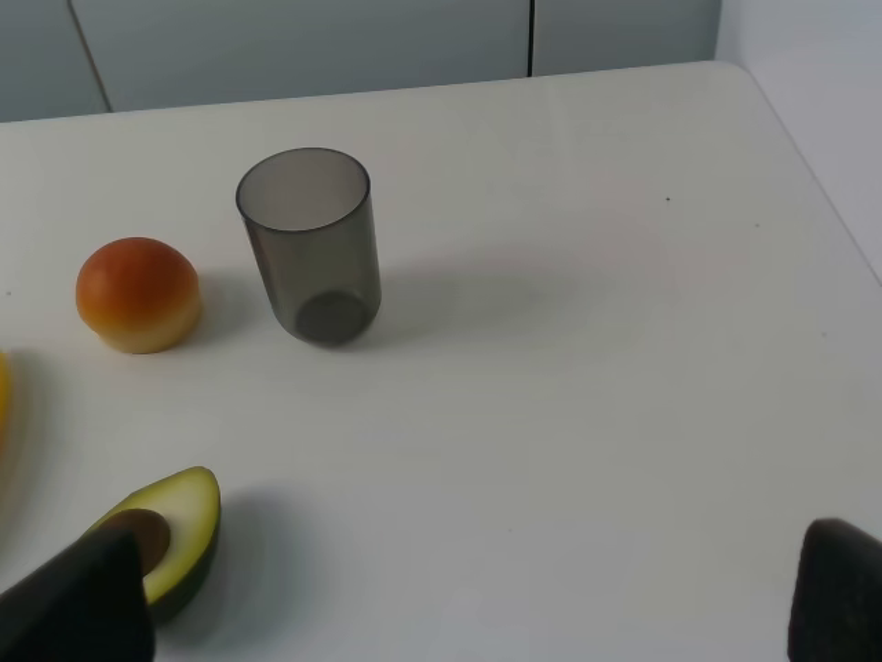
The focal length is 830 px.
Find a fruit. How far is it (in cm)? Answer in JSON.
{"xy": [139, 294], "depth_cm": 45.5}
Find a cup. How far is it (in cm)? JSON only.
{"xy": [309, 246], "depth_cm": 40.6}
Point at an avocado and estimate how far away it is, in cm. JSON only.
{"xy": [174, 531], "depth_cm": 37.1}
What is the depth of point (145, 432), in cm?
44.7
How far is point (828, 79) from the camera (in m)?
0.539
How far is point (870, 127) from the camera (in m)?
0.497
